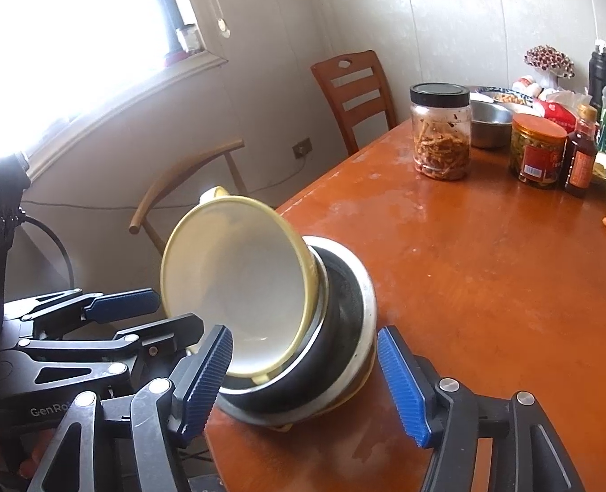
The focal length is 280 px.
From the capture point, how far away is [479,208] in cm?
31.8

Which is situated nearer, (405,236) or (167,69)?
(405,236)

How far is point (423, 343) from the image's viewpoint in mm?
216

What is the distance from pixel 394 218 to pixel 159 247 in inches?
28.39

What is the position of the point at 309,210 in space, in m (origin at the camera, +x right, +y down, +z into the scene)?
(0.009, -0.051, 0.404)

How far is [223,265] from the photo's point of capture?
199 millimetres

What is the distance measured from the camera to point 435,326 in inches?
8.83

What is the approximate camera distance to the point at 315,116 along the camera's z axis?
1.29m

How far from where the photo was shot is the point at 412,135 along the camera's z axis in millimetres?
521

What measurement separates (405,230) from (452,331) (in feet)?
0.48

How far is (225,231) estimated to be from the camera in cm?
18.9

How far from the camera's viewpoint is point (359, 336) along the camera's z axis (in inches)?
6.19

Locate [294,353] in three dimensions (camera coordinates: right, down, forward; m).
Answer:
(-0.005, 0.060, 0.147)

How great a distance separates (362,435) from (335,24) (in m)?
1.54

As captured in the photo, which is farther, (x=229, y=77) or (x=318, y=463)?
(x=229, y=77)

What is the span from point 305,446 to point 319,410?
0.242 feet

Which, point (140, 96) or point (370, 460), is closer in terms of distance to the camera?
point (370, 460)
